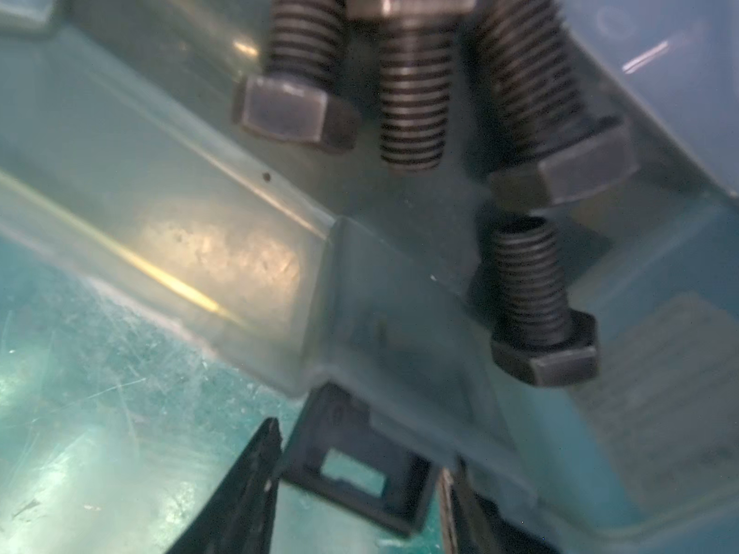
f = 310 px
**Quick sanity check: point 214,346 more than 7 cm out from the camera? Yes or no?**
Yes

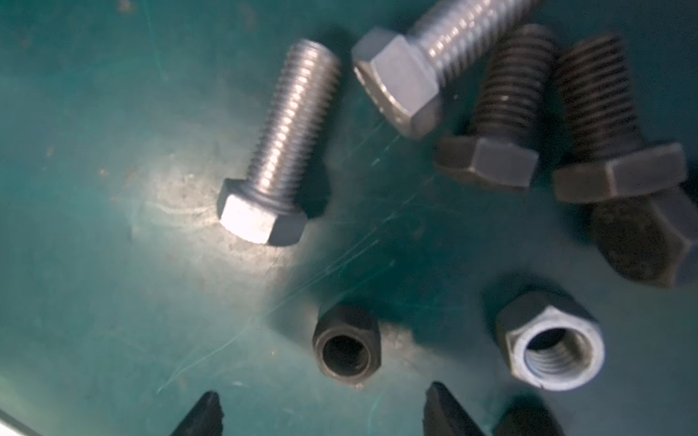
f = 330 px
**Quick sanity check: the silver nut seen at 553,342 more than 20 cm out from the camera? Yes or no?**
No

